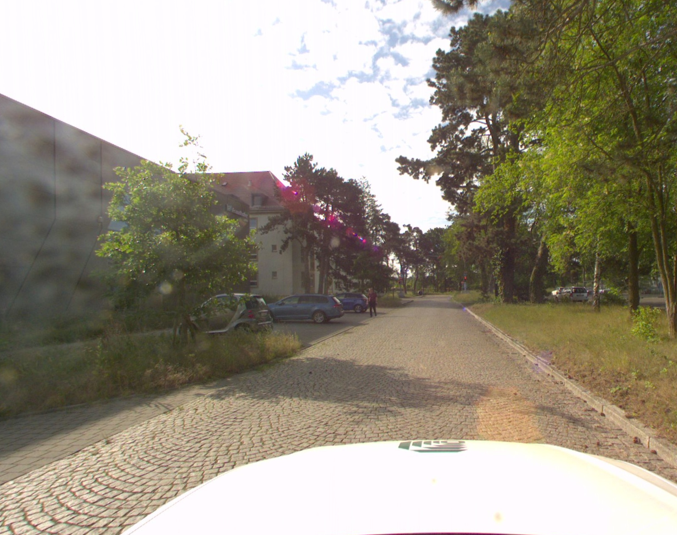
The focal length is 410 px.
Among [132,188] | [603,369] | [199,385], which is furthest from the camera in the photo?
[132,188]

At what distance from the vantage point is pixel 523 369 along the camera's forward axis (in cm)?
736

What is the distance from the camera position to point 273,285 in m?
55.7

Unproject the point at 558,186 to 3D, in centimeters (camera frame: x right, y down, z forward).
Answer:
(502, -186, 856)

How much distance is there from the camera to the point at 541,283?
3078 centimetres

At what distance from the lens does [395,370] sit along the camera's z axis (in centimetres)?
779

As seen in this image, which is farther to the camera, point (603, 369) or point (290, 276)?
point (290, 276)

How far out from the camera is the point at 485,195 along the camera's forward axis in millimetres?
14261

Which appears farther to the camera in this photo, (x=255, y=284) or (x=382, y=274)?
(x=255, y=284)

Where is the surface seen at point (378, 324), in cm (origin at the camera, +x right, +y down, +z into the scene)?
(204, 268, 1958)

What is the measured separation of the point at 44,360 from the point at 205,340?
368 cm

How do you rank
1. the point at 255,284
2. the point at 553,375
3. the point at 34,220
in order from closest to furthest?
the point at 553,375
the point at 34,220
the point at 255,284

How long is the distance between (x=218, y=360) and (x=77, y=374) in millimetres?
2341

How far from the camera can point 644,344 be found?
23.1ft

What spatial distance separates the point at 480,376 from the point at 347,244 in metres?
48.4

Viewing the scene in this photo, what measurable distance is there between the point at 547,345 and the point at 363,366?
4.34 m

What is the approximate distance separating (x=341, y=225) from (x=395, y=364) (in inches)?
1640

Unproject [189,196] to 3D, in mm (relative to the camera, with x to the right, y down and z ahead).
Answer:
(-3372, -1659, 10886)

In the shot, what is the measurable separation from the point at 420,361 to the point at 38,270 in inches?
830

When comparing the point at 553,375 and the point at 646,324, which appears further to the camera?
the point at 646,324

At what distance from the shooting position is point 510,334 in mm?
12160

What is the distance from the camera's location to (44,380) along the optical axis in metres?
7.30

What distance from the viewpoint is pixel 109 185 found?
462 inches
